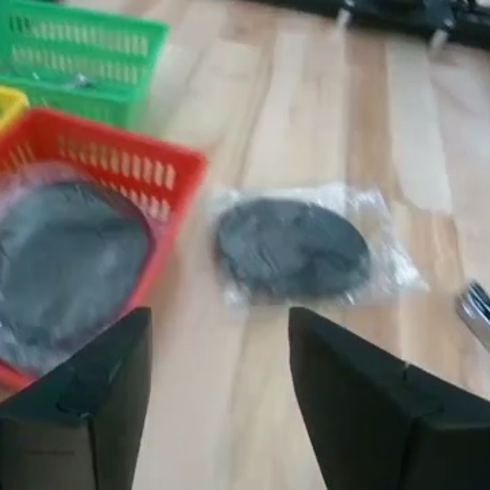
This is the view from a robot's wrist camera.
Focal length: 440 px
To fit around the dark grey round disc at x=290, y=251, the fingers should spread 9.9 cm.
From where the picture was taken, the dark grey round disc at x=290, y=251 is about 27.2 cm away.
